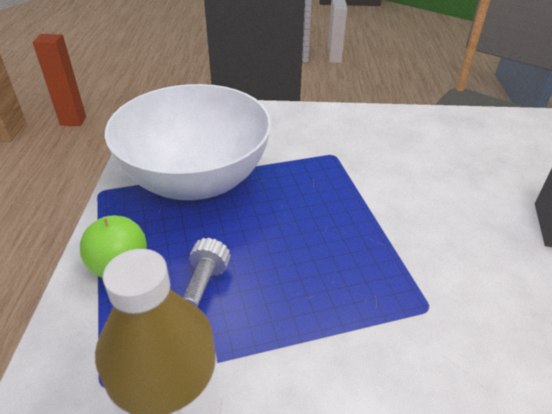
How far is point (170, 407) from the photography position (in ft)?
0.87

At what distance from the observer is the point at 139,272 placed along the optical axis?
23.8 centimetres

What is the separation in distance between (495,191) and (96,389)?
0.50 m

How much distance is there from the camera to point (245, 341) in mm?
443

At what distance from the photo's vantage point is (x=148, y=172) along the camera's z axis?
0.51m

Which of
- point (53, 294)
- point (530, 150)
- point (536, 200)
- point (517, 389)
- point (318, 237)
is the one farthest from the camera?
point (530, 150)

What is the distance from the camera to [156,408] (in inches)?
10.33

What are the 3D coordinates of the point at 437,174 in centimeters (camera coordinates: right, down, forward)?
(20.8, -4.1, 63.1)

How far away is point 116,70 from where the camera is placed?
2721 mm

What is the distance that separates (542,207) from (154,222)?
17.41 inches

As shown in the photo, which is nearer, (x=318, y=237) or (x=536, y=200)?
(x=318, y=237)

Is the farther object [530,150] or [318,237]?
[530,150]

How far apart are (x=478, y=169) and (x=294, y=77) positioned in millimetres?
1006

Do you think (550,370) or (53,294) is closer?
(550,370)

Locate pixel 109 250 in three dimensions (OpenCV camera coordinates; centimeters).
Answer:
(-15.6, 4.1, 45.8)

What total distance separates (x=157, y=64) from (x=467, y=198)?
249.0 centimetres

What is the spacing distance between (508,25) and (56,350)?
149.6 centimetres

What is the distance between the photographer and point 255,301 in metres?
0.48

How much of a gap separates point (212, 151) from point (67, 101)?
71.28 inches

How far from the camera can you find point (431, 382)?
1.366 ft

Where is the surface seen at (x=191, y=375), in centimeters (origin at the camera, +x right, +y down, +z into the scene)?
(-4.5, 9.0, 26.2)

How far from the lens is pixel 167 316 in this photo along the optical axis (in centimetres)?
25.0

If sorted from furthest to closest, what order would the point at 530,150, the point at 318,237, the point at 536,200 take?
1. the point at 530,150
2. the point at 536,200
3. the point at 318,237
